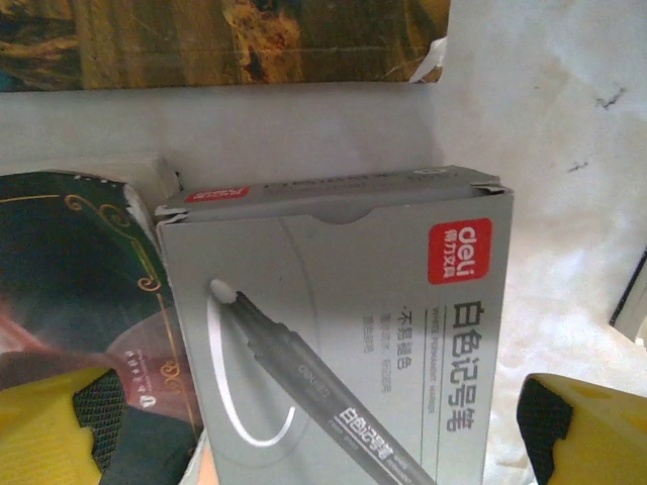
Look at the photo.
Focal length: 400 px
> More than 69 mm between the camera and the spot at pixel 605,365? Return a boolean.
True
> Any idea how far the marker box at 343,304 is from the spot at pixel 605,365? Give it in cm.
13.1 cm
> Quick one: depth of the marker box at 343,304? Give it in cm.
9.9 cm
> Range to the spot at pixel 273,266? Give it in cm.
9.4 cm
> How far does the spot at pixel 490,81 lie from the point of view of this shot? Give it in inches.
4.6 in
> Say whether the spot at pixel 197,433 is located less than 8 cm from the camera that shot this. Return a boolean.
False
